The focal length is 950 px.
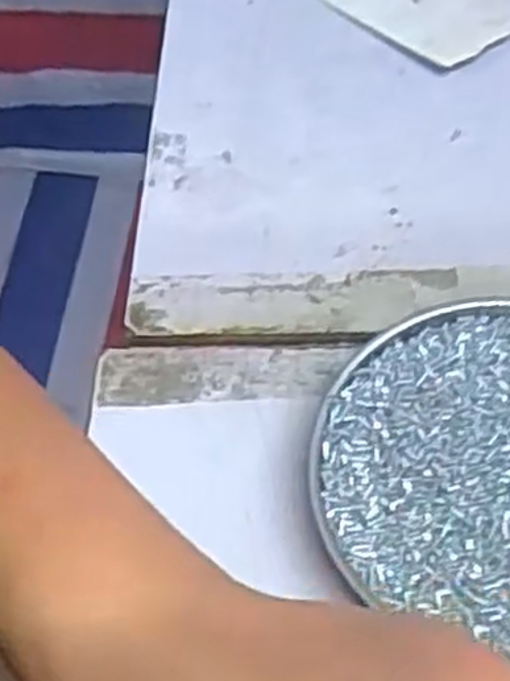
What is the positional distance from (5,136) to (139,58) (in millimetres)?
250

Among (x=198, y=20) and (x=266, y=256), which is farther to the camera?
(x=198, y=20)

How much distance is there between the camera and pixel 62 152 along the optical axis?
1356mm

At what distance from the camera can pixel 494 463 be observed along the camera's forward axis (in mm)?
326

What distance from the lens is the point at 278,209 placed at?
41.2cm

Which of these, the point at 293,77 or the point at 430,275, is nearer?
the point at 430,275

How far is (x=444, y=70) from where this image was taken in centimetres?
44.8

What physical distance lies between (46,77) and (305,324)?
0.968 metres

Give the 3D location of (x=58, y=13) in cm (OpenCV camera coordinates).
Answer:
(-23.3, -38.9, 118.4)

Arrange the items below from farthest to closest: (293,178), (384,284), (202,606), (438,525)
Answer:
1. (293,178)
2. (384,284)
3. (438,525)
4. (202,606)

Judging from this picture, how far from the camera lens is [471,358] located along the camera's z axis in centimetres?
34.4

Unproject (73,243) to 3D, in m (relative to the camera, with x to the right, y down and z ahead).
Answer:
(-0.268, -0.142, 1.447)

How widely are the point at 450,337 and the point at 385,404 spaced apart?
0.039m

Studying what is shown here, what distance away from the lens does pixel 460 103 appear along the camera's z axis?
43.5cm

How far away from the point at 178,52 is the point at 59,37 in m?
0.790

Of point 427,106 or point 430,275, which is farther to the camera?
point 427,106

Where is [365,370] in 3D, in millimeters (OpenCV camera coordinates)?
(40, 11, 342)

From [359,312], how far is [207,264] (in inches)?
2.65

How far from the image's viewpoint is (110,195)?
1376 millimetres

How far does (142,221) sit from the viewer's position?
0.417 meters

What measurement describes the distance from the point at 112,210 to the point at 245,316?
105.5 centimetres

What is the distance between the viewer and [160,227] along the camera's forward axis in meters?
0.412

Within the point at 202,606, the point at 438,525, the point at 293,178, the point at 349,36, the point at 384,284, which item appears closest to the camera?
the point at 202,606
